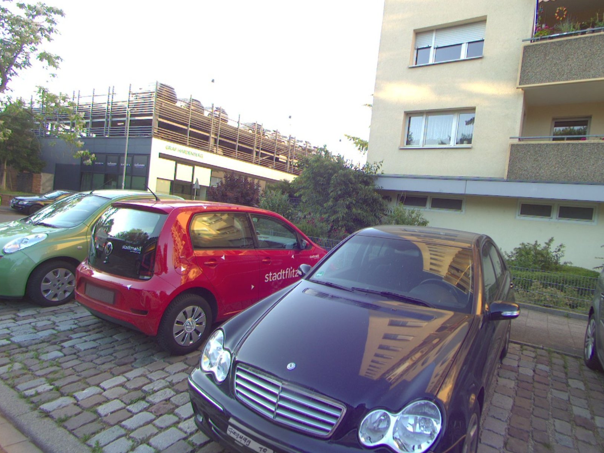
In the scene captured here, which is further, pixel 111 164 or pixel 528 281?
pixel 111 164

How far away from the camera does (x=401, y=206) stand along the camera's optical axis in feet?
43.2

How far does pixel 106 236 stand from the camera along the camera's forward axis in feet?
13.3

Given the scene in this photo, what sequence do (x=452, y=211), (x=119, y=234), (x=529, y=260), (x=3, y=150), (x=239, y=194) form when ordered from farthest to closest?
(x=3, y=150) > (x=239, y=194) > (x=452, y=211) > (x=529, y=260) > (x=119, y=234)

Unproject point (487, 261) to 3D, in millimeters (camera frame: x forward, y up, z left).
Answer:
(3175, -293, -1634)

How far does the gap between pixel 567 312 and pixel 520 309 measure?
5091 millimetres

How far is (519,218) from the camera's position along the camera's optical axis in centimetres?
1084

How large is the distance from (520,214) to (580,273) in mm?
2872

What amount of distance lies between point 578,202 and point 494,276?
29.5ft

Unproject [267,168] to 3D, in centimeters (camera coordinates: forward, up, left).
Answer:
(3821, 569, 340)

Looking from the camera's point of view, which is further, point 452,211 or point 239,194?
point 239,194

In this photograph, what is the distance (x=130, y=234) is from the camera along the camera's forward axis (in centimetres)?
457

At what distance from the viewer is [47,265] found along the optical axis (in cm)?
496

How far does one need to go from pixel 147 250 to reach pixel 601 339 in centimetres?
467

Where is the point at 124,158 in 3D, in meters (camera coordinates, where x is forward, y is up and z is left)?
(30.16, 5.11, 13.84)

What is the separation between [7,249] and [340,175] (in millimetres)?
9197

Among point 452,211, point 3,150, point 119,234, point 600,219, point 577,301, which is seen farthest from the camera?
point 3,150

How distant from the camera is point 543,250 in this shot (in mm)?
10388

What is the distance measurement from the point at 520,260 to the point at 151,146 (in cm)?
2641

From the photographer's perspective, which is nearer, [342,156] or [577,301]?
[577,301]

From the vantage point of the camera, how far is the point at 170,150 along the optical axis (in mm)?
29612

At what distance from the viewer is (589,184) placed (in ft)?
30.1

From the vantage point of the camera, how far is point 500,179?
10.6 m
